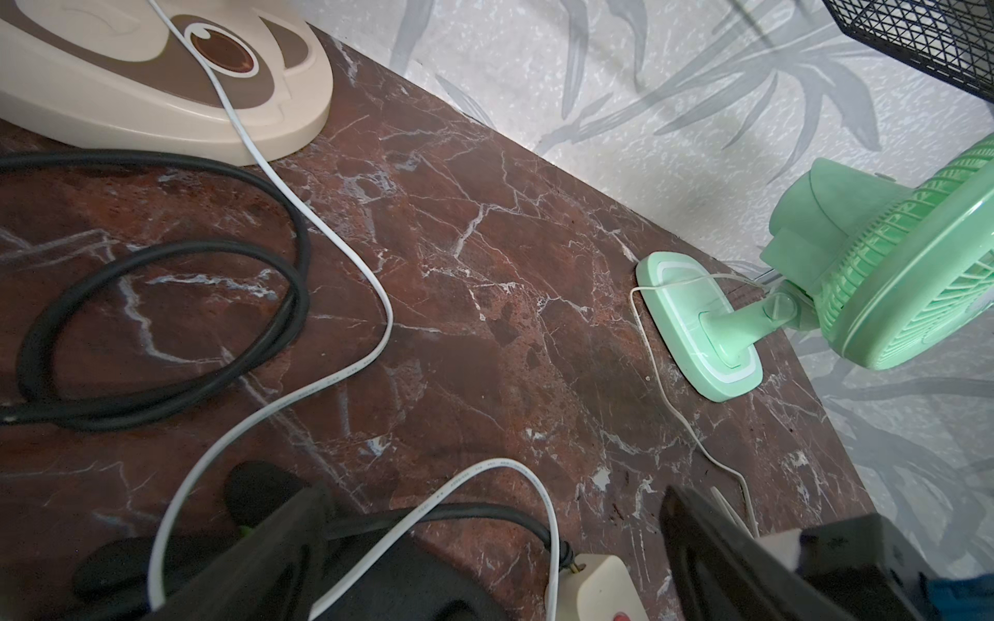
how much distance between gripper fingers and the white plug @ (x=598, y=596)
5.8 in
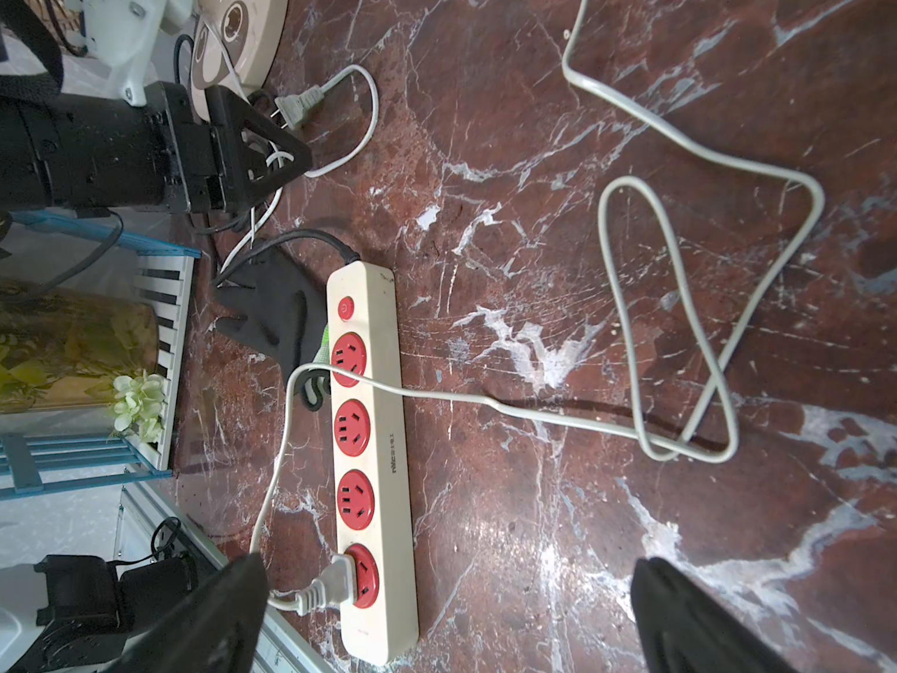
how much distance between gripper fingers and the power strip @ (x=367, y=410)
7.0 in
